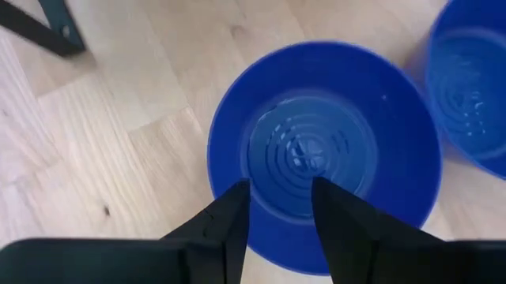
### How far ahead along the tool axis is the blue mini bowl at x=324, y=154 from the TCP? A rough figure will do.
around 7 cm

### Does the extended centerline of the gripper come within 1.8 cm of the blue mini bowl at x=324, y=154?
no

